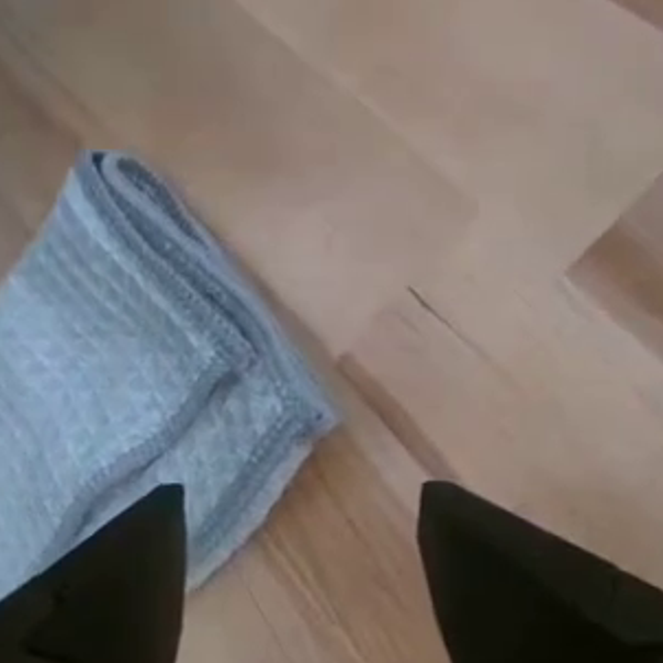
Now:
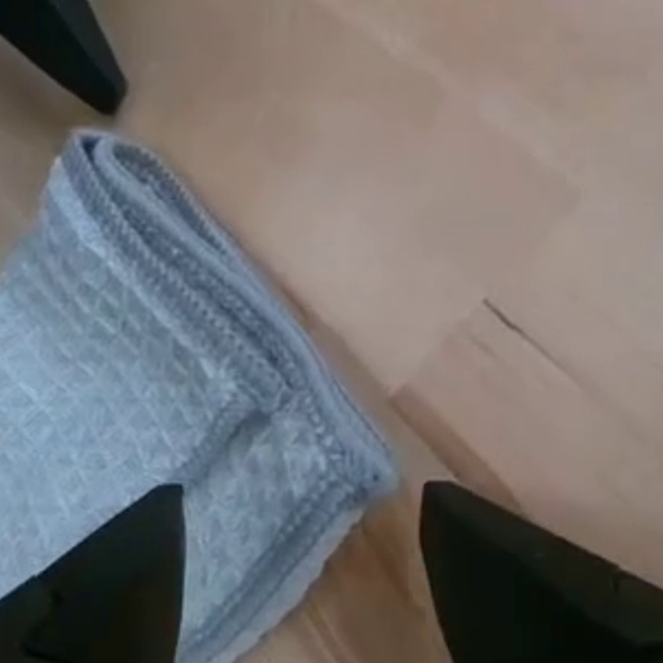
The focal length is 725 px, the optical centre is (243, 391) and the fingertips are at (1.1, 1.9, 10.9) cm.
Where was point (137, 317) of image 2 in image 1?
[135, 299]
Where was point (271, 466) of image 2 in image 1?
[240, 414]
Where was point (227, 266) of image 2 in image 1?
[209, 259]
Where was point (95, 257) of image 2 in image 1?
[102, 251]
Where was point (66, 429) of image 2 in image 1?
[76, 392]
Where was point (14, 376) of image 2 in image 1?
[31, 349]
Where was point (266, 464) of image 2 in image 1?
[237, 412]
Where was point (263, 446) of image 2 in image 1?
[235, 399]
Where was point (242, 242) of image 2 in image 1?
[220, 239]
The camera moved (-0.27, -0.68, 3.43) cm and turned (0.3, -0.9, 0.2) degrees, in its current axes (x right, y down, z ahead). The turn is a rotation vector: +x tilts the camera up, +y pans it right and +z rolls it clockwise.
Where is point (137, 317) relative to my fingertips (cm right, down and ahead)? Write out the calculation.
Same point in image 1: (135, 299)
Lens distortion: small
Corrected for the turn = (135, 299) rotated by (-0.3, 0.9, -0.2) degrees = (146, 303)
Disparity in y = 303 - 317 = -14 px
Pixels from centre = 303 - 391 = -88 px
Depth = (focal length · move down - pixels from centre · move ahead) / disparity = (725 · (-0.68) - (-88) · 3.43) / (-14) = (-493 - (-301.84)) / (-14) = -191.16 / (-14) = 13.7 cm
Right of the camera = (x - centre x) · depth / focal length = (137 - 243) · 13.7 / 725 = -2.0 cm
Down from the camera = (y - centre y) · depth / focal length = (317 - 391) · 13.7 / 725 = -1.4 cm
Offset = (right, down, depth) - fingertips = (-2.0, -1.4, 13.7) - (1.1, 1.9, 10.9) = (-3.1, -3.3, 2.8) cm
Is that point where the fingertips would close? no
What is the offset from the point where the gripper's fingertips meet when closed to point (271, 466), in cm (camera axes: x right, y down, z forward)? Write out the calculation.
Same point in image 1: (240, 414)
Lens distortion: small
Corrected for the turn = (240, 414) rotated by (-0.3, 0.9, -0.2) degrees = (251, 418)
Disparity in y = 418 - 466 = -48 px
Pixels from centre = 418 - 391 = 27 px
Depth = (focal length · move down - pixels from centre · move ahead) / disparity = (725 · (-0.68) - 27 · 3.43) / (-48) = (-493 - 92.61) / (-48) = -585.61 / (-48) = 12.2 cm
Right of the camera = (x - centre x) · depth / focal length = (271 - 243) · 12.2 / 725 = 0.5 cm
Down from the camera = (y - centre y) · depth / focal length = (466 - 391) · 12.2 / 725 = 1.3 cm
Offset = (right, down, depth) - fingertips = (0.5, 1.3, 12.2) - (1.1, 1.9, 10.9) = (-0.6, -0.6, 1.3) cm
Is that point where the fingertips would close? maybe
